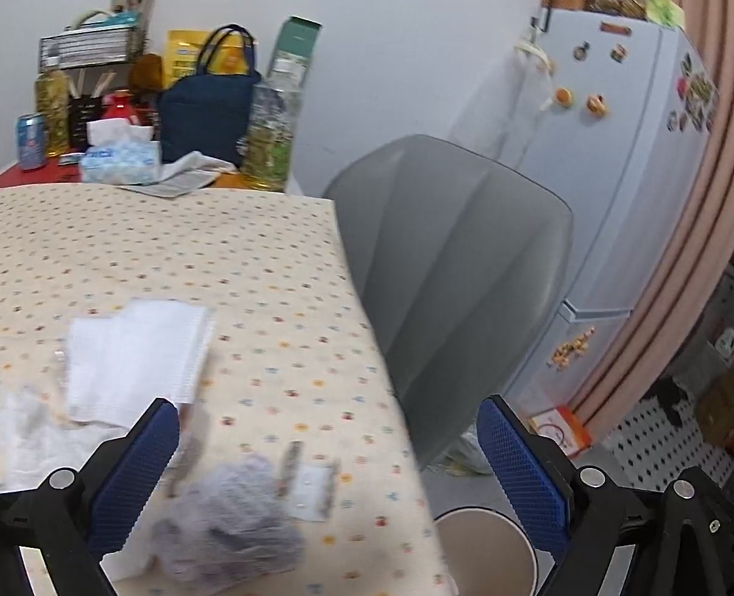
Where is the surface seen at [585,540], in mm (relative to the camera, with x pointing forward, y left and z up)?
(49, -42, -44)

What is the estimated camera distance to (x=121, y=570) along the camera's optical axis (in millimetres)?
127

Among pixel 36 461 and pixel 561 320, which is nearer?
pixel 36 461

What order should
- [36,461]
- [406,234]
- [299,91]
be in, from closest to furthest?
[36,461] < [299,91] < [406,234]

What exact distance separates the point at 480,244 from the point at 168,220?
48.3 centimetres

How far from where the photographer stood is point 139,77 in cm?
67.6

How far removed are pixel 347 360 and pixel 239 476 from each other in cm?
16.8

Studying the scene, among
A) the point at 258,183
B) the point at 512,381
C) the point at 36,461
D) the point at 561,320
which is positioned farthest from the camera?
the point at 512,381

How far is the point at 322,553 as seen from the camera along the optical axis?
183 mm

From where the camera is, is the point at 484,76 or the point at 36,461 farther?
the point at 484,76

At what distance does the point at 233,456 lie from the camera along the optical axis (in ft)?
0.724

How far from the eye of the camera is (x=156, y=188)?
52.2cm

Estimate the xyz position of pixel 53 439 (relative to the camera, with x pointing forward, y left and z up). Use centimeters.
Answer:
(14.1, 17.0, -8.0)

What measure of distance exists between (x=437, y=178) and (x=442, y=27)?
63.8 centimetres

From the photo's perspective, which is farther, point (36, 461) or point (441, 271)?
point (441, 271)

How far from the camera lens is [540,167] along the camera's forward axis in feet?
3.337

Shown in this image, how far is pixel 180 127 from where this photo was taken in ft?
1.894

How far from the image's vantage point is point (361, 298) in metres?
0.750

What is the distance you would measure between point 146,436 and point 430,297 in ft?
2.013

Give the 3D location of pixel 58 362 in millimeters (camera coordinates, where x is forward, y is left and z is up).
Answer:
(220, 243, -53)

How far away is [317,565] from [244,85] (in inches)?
27.79

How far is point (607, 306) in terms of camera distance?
1.006 meters

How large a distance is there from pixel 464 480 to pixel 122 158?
4.059 ft
